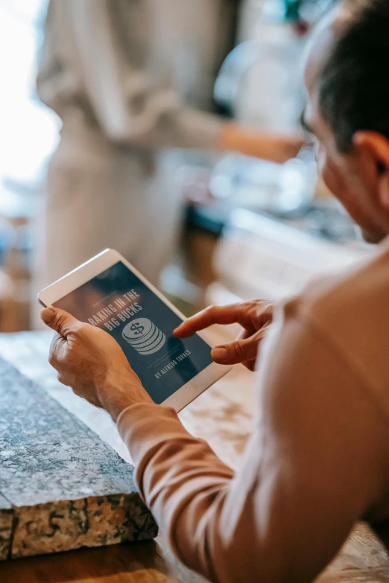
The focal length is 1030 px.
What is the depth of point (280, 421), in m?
0.80
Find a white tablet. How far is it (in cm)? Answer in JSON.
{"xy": [138, 327], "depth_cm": 107.4}
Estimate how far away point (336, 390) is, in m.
0.80
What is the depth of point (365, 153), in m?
0.86
